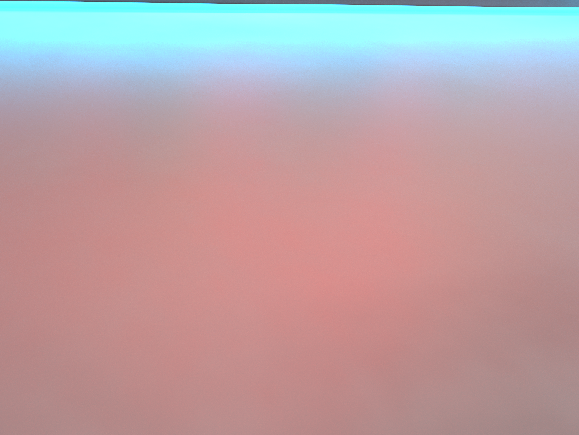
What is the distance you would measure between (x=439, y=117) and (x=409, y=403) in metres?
0.92

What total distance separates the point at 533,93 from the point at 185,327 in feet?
4.19

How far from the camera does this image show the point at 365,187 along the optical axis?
3.55 ft

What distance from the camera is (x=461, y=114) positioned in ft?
4.83

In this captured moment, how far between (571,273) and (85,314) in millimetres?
625

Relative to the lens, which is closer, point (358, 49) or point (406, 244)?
point (406, 244)

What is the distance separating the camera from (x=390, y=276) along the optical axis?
841 mm

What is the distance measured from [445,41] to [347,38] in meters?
0.33

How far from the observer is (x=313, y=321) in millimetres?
742

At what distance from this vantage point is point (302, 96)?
1.50 m

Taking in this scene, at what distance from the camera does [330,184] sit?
3.54 ft

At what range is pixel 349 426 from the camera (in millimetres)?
603

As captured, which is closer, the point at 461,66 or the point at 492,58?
the point at 461,66

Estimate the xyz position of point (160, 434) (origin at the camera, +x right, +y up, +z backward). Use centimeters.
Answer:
(-11, -19, -58)

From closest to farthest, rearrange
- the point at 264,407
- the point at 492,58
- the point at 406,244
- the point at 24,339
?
1. the point at 264,407
2. the point at 24,339
3. the point at 406,244
4. the point at 492,58

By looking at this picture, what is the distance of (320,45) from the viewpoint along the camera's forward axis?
198cm

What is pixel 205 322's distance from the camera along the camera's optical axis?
725mm

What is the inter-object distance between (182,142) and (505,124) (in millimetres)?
704

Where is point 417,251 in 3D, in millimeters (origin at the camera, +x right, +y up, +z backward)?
(175, -47, -903)

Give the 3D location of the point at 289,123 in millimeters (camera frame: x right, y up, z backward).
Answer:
(0, 192, -1334)

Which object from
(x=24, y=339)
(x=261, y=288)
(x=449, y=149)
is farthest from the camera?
(x=449, y=149)

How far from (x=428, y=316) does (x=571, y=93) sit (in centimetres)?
116

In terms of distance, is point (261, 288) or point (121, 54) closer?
point (261, 288)
